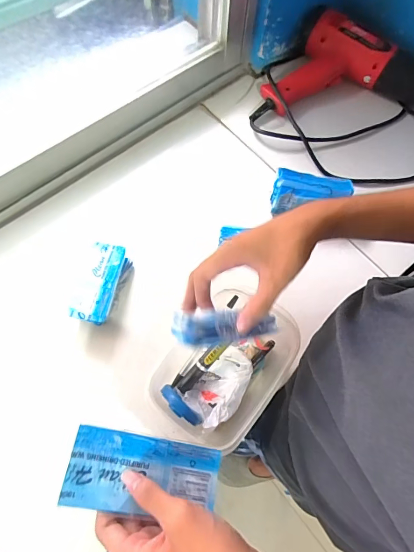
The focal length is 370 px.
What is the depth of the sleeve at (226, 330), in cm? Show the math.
Edges: (171, 329), (276, 325)
Actual size ≈ 9.4 cm
Apparent size = √((276 − 171)² + (329 − 325)²) = 105 px
Depth = focal length × actual size / apparent size = 370 × 9.4 / 105 = 33.1 cm
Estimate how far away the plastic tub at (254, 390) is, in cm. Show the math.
Edges: (281, 308), (186, 440)
Actual size ≈ 18.9 cm
Apparent size = √((281 − 186)² + (440 − 308)²) = 163 px
Depth = focal length × actual size / apparent size = 370 × 18.9 / 163 = 42.9 cm
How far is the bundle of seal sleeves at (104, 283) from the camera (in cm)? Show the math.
Edges: (116, 245), (80, 321)
Actual size ≈ 11.0 cm
Apparent size = √((116 − 80)² + (321 − 245)²) = 84 px
Depth = focal length × actual size / apparent size = 370 × 11.0 / 84 = 48.5 cm
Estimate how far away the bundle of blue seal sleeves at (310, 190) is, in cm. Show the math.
Edges: (270, 205), (352, 183)
Actual size ≈ 12.1 cm
Apparent size = √((352 − 270)² + (205 − 183)²) = 85 px
Depth = focal length × actual size / apparent size = 370 × 12.1 / 85 = 52.7 cm
